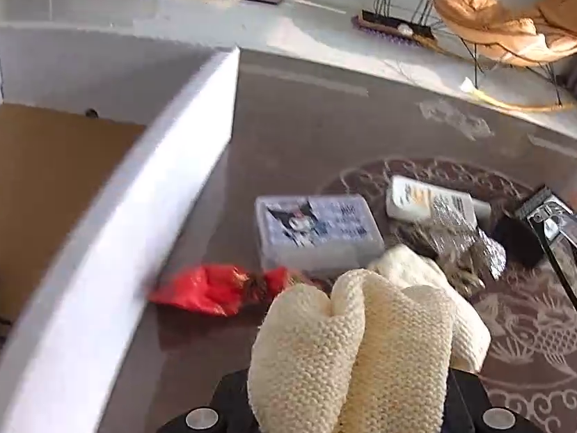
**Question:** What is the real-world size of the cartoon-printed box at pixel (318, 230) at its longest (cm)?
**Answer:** 9.1 cm.

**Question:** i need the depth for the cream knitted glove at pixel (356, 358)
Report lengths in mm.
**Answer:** 91 mm.

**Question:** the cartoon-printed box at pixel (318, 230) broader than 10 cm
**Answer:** No.

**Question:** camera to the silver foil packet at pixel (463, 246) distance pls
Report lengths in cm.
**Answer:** 31.1 cm.

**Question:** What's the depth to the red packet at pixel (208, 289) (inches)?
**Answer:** 10.2 in.

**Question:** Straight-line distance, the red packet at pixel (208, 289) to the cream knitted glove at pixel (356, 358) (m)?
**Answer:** 0.191 m.

